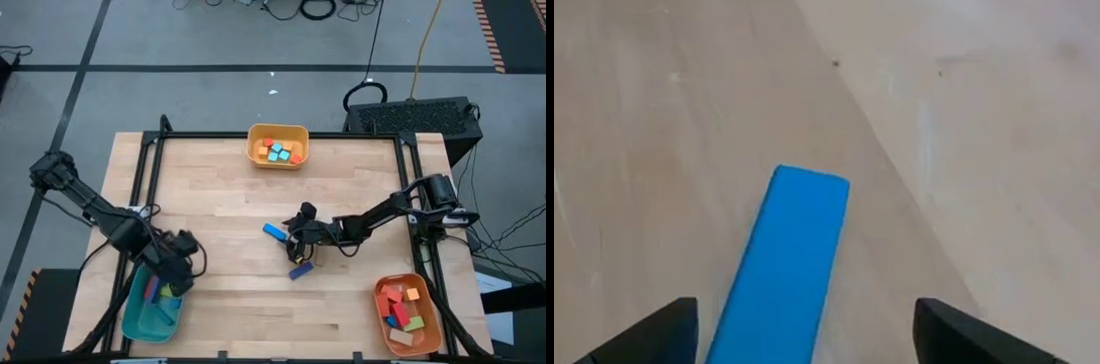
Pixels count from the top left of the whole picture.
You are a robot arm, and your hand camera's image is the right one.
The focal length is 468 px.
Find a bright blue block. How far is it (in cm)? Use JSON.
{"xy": [776, 292], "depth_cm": 12.4}
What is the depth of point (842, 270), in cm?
14.4
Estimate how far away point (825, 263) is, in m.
0.130
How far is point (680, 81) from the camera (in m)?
0.198
